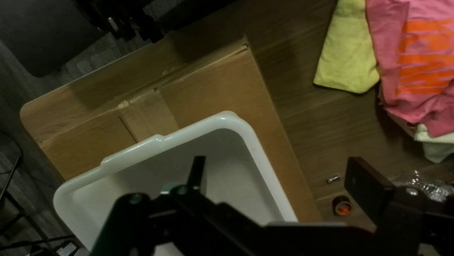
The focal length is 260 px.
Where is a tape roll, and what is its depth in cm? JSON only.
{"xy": [342, 205], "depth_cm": 71.4}
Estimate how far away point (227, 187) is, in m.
0.375
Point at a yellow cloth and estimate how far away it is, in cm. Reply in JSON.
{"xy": [349, 50], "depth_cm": 56.2}
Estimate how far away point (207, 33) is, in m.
0.576
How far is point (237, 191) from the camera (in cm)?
37.3
